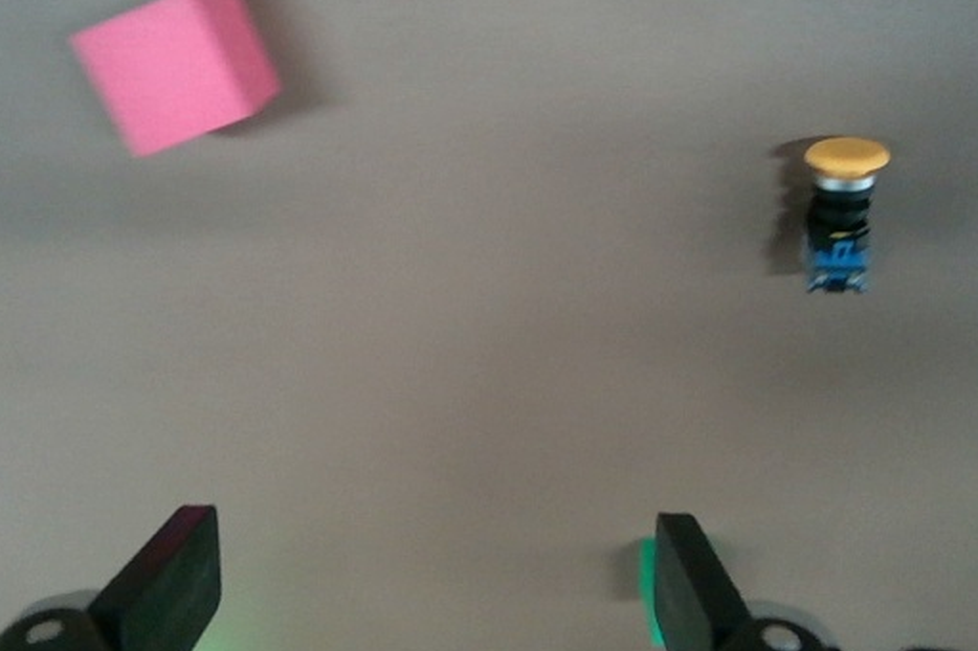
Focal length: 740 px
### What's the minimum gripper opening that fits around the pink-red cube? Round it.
8cm

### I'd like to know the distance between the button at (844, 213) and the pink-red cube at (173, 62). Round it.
34cm

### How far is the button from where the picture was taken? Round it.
39cm

